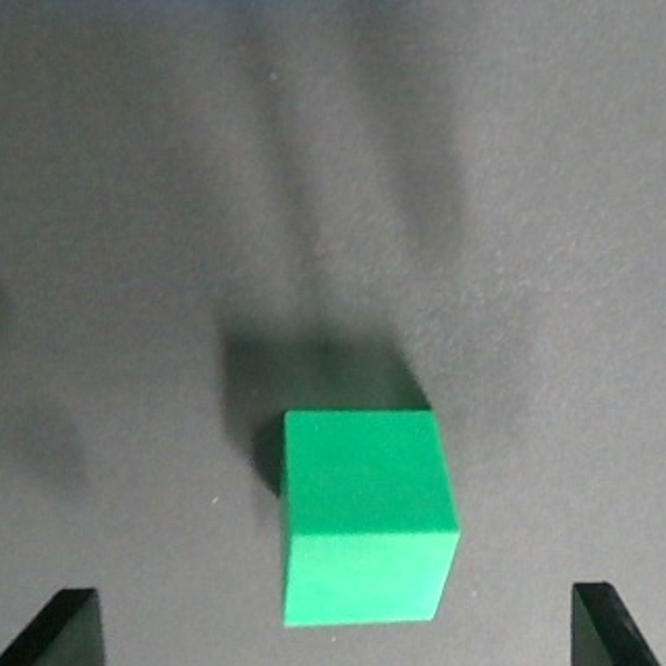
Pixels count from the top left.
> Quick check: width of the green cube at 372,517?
3.4 cm.
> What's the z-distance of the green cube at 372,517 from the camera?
16.5 cm.
